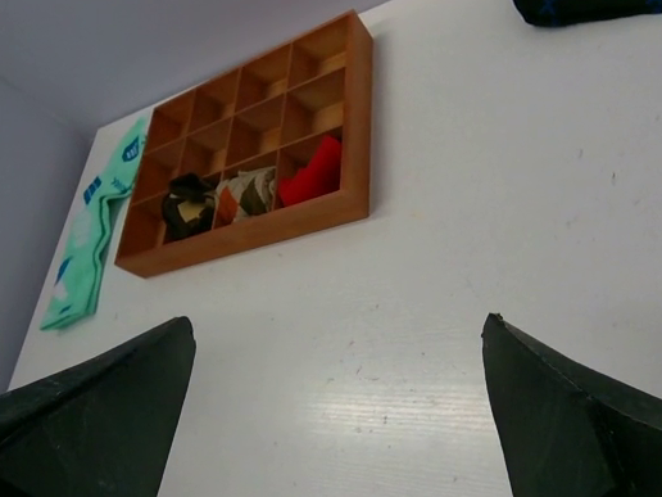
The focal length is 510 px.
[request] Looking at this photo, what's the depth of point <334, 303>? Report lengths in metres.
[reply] 0.491 m.
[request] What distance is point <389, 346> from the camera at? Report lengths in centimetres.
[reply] 43.9 cm.
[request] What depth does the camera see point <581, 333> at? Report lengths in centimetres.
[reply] 35.8 cm.
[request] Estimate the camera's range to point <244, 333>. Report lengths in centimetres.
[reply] 54.0 cm.
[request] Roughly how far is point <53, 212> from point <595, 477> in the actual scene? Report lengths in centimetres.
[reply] 101.6 cm.
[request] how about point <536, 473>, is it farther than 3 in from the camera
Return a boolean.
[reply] True
